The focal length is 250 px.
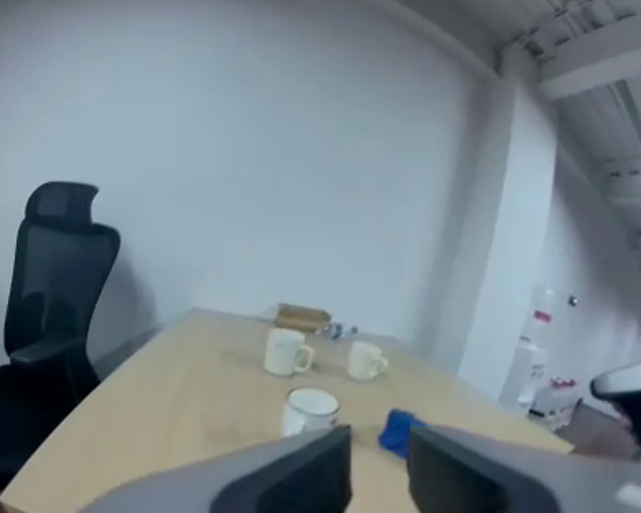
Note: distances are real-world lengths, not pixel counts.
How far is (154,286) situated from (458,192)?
1626 millimetres

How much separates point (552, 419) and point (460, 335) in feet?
5.807

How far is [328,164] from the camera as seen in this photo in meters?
1.165

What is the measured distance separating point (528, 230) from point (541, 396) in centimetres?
161.6

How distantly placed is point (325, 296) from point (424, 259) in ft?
1.900

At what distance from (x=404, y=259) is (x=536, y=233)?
0.881 metres

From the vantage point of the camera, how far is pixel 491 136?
128.9 cm

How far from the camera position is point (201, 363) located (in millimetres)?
539

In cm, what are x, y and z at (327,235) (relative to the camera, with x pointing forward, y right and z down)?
(116.8, 3.0, -10.0)

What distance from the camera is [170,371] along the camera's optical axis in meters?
0.468

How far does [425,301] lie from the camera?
1276 millimetres

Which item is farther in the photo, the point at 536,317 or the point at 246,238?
the point at 536,317

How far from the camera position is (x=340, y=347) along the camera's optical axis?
89.3 centimetres

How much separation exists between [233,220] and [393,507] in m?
1.091

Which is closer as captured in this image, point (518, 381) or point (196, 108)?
point (196, 108)

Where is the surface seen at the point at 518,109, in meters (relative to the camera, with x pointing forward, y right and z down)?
(1.158, 1.132, -0.962)

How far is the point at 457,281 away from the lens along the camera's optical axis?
127.1 centimetres

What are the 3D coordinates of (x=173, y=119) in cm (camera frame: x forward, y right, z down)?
(100.3, -64.2, -60.8)

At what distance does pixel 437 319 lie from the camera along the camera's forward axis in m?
1.291

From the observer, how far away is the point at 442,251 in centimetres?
130.3

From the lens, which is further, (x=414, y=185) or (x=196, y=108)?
(x=414, y=185)
